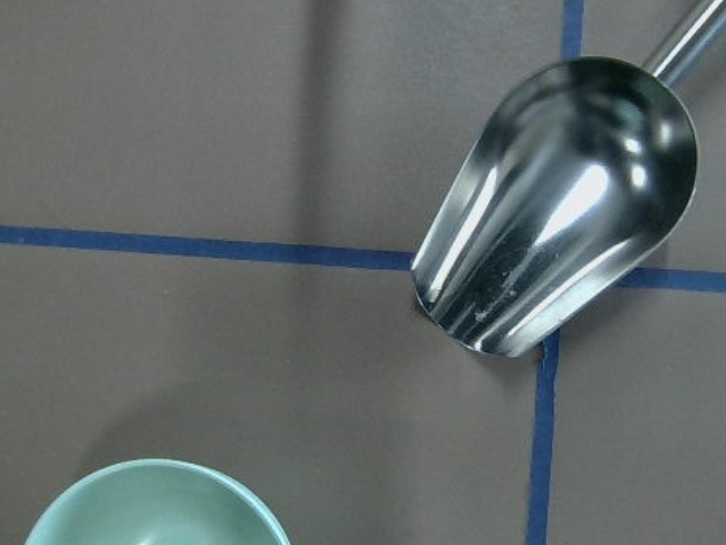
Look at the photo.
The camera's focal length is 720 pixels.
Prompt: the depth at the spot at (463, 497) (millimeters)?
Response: 361

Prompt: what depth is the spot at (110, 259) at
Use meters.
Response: 0.395

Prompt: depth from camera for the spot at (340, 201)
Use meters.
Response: 0.384

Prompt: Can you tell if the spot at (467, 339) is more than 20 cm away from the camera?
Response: yes

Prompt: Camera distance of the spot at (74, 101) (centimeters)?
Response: 40.7

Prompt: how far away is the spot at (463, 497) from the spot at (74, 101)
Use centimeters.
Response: 30.0

